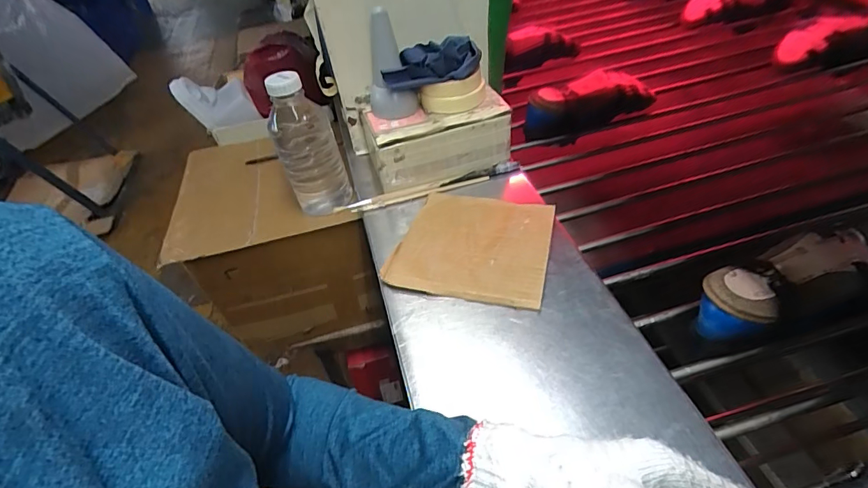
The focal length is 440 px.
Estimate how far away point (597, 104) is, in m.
0.748
